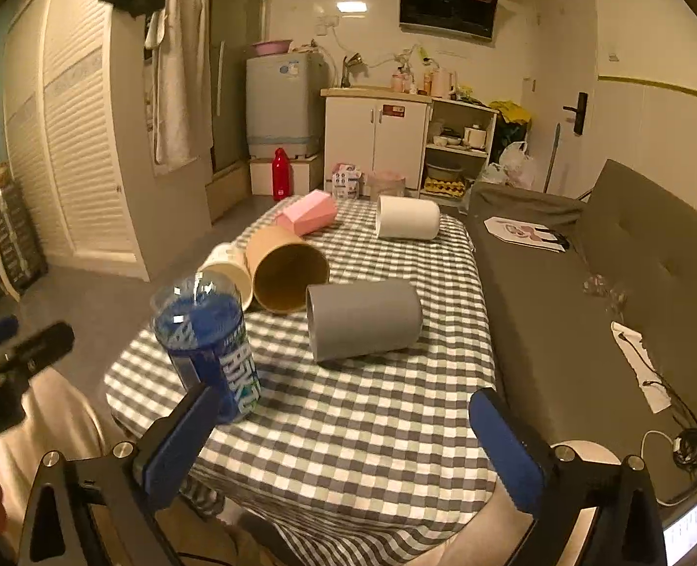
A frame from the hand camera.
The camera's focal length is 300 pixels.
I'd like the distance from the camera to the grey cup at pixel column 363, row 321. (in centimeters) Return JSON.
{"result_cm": 26}

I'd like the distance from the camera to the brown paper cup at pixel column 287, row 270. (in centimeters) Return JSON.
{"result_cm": 38}

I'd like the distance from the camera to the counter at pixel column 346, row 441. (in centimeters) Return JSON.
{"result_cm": 21}

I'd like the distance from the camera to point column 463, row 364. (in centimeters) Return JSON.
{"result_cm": 28}

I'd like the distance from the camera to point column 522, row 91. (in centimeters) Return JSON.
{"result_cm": 176}

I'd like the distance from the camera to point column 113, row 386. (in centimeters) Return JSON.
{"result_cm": 23}

